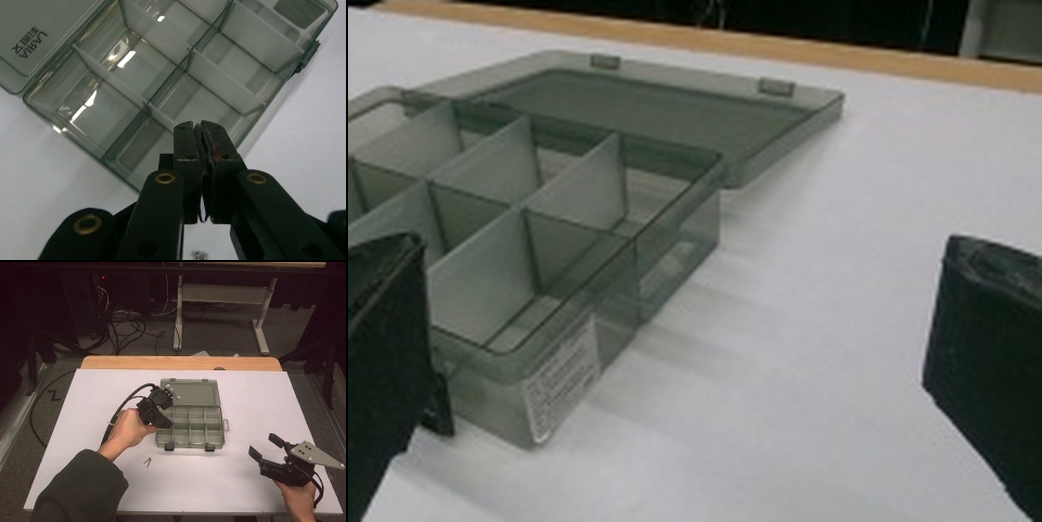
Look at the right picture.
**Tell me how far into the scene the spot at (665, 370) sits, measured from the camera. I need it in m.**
0.244

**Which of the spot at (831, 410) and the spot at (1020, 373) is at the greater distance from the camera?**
spot at (831, 410)

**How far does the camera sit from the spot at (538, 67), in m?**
0.474

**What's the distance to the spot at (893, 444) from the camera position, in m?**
0.220

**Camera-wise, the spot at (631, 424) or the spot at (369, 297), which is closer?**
spot at (369, 297)

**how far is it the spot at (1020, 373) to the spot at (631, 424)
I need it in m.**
0.152

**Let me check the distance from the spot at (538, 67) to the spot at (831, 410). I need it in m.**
0.334

